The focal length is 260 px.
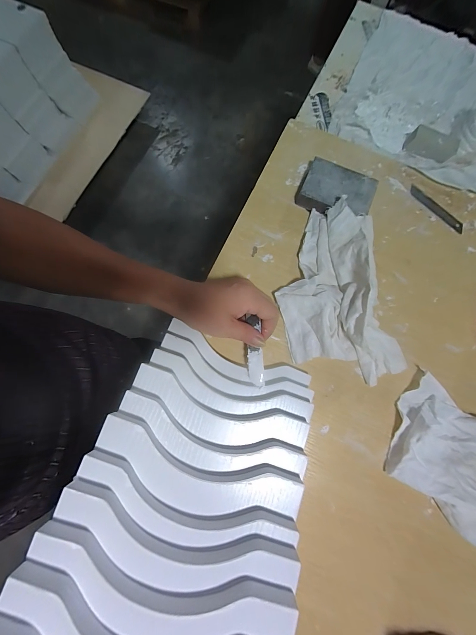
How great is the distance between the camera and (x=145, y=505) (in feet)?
0.72

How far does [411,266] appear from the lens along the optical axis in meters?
0.38

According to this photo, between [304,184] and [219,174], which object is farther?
[219,174]

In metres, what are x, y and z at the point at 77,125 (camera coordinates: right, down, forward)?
(-0.797, -0.951, 1.298)

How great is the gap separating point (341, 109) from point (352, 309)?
0.35 m

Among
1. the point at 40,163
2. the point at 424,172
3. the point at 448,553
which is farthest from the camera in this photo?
the point at 40,163

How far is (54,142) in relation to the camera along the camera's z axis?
1259mm

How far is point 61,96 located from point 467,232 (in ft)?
5.63

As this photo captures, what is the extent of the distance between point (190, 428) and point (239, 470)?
63 mm

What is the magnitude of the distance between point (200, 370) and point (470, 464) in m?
0.33

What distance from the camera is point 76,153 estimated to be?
1.30 meters

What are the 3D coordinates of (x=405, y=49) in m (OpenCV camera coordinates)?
(0.296, -0.472, 0.462)

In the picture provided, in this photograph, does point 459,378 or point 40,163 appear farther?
point 40,163

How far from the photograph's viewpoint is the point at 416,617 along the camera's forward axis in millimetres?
298

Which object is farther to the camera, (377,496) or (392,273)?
(392,273)

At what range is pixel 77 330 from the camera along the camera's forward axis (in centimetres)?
51.1

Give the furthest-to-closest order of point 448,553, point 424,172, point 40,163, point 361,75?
1. point 40,163
2. point 361,75
3. point 424,172
4. point 448,553

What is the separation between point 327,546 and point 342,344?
23.9 cm

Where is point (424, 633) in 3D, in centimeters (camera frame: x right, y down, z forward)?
(20.9, 35.5, 29.4)

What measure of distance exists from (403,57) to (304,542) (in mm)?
766

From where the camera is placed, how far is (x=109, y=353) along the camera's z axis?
23.99 inches

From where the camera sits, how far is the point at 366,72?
444 millimetres

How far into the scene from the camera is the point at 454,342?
355 mm
